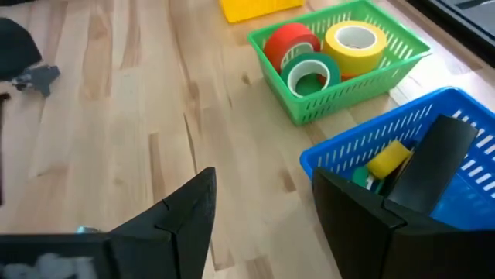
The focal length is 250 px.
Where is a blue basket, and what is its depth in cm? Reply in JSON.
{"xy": [465, 209], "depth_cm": 20.5}
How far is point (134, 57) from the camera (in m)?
0.362
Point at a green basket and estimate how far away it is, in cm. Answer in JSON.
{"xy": [406, 49], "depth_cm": 25.9}
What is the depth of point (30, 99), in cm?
33.3
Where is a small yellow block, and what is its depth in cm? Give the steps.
Location: (394, 154)
Edges: (372, 173), (403, 146)
Apparent size = √((403 - 372)² + (173 - 146)²) = 41 px
True size ≈ 3.4 cm
Depth = focal length × true size / apparent size = 250 × 3.4 / 41 = 20.7 cm
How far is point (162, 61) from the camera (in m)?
0.352
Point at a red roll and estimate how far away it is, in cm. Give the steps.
Location: (292, 36)
Edges: (281, 27), (296, 55)
Apparent size = √((296 - 281)² + (55 - 27)²) = 32 px
True size ≈ 3.3 cm
Depth = focal length × true size / apparent size = 250 × 3.3 / 32 = 25.8 cm
